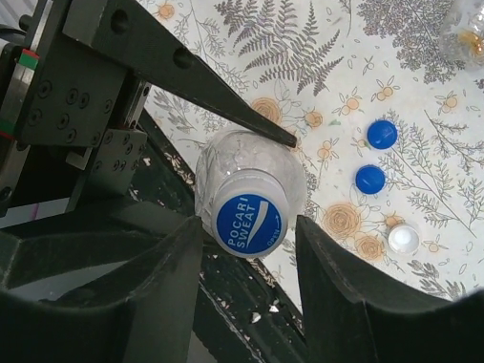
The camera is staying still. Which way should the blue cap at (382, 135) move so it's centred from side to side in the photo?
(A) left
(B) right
(A)
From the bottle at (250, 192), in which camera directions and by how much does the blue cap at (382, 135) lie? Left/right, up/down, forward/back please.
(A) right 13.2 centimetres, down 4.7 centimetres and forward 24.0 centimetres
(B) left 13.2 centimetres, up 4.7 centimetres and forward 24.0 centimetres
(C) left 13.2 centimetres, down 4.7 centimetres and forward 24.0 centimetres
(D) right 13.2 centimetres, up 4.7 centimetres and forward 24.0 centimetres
(D)
